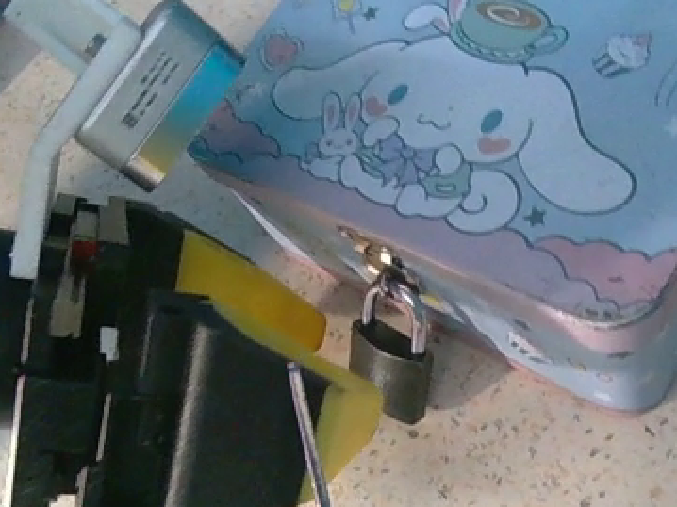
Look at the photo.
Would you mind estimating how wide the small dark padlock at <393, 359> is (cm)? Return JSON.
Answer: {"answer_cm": 2.6}
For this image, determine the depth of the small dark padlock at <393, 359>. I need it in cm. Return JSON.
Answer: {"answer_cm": 24.0}
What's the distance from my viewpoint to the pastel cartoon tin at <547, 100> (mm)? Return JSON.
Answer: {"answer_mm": 206}
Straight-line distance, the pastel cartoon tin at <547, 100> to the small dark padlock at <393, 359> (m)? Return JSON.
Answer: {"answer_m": 0.091}
